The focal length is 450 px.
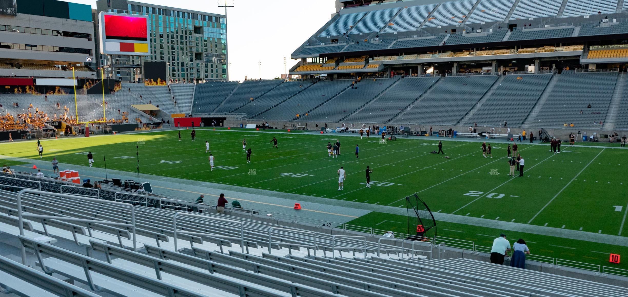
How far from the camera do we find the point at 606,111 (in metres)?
44.9

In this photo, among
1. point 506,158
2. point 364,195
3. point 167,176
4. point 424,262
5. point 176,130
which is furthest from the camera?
point 176,130

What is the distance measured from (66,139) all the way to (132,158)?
20.7m

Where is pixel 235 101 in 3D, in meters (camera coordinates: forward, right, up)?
(74.31, -12.98, 7.82)

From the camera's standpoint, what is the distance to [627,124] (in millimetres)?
41781

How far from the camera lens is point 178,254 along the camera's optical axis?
466 centimetres

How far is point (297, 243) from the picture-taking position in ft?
30.1

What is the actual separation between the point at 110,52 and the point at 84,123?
45.8 feet

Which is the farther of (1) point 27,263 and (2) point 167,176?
(2) point 167,176

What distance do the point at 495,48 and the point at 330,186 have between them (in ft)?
160

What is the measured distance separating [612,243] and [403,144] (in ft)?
90.4

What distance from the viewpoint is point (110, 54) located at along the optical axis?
67.6 meters

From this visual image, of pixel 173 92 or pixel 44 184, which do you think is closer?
pixel 44 184

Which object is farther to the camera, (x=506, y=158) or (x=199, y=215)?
(x=506, y=158)

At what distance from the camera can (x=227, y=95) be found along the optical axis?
77312 mm

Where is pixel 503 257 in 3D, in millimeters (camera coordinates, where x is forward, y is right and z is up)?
(11633, 4923, -2847)

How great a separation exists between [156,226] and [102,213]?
1251 millimetres

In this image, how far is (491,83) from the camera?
2272 inches

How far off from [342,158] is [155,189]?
1429 centimetres

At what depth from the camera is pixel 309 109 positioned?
2539 inches

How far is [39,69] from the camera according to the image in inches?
2574

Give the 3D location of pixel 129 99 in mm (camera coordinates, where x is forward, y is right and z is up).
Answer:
(69438, -28706, 7590)

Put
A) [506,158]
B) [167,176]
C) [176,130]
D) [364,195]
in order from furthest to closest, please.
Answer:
1. [176,130]
2. [506,158]
3. [167,176]
4. [364,195]
